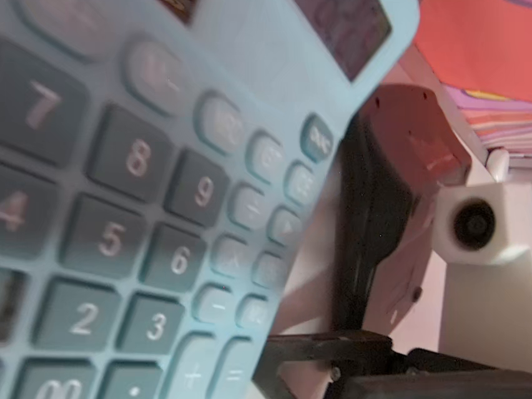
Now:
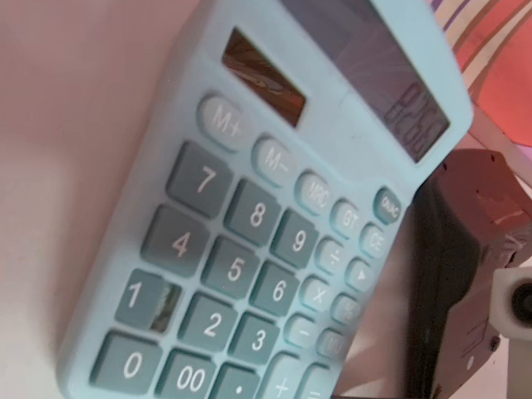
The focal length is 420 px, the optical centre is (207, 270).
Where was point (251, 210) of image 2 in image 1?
[127, 151]
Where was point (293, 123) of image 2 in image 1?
[184, 19]
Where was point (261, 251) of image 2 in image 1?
[149, 210]
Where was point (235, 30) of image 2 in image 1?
out of view
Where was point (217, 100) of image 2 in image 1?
out of view
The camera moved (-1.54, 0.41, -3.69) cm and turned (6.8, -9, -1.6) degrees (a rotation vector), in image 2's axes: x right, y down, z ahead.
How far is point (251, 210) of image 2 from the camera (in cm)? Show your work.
Match in image 1: (127, 151)
Lens distortion: small, but non-square pixels can throw off triangulation
Depth: about 12.8 cm
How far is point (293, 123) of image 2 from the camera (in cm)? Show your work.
Match in image 1: (184, 19)
Lens distortion: small, but non-square pixels can throw off triangulation
Depth: about 13.1 cm
